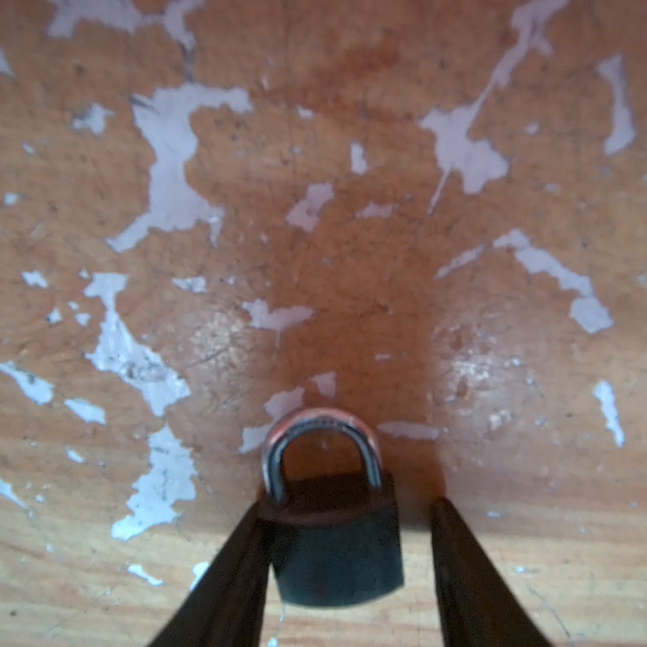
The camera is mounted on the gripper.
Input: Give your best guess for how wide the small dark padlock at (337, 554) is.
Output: 32 mm.
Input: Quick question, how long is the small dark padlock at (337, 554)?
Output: 45 mm.
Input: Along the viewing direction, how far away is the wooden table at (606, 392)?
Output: 84 mm.
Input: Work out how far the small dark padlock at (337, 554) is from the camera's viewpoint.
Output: 83 mm.
